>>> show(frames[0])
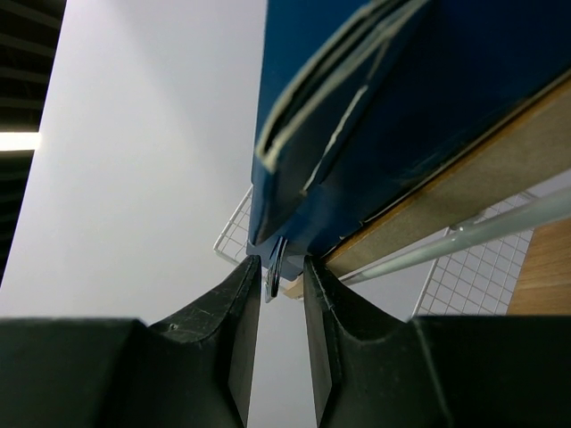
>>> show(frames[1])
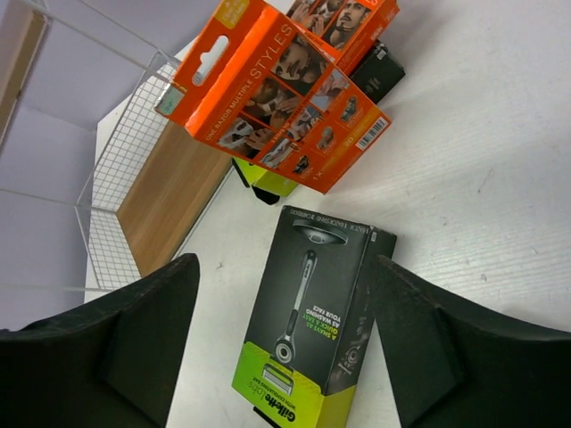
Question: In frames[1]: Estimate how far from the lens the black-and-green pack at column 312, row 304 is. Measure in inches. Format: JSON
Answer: {"answer_in": 11.5}

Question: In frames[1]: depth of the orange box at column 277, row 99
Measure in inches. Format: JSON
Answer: {"answer_in": 9.8}

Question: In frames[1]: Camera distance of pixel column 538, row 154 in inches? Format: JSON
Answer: {"answer_in": 10.1}

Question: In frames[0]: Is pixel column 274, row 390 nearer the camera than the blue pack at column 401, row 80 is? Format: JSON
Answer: {"answer": false}

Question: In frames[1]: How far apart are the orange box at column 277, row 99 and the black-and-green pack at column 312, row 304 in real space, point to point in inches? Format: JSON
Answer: {"answer_in": 6.5}

